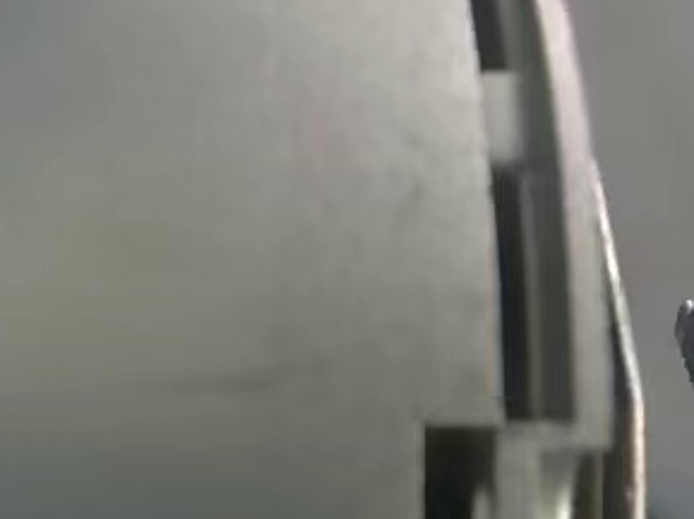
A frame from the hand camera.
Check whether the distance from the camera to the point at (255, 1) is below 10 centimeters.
Yes.

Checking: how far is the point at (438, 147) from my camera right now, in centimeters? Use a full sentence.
From the lens, the point at (438, 147) is about 5.7 centimeters away.

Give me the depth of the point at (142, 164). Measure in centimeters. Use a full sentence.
The depth of the point at (142, 164) is 5.5 centimeters.

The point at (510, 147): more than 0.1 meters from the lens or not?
No.

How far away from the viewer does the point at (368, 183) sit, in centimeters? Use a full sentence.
The point at (368, 183) has a depth from the camera of 5.6 centimeters.

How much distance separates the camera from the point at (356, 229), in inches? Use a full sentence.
The camera sees the point at (356, 229) at a depth of 2.2 inches.

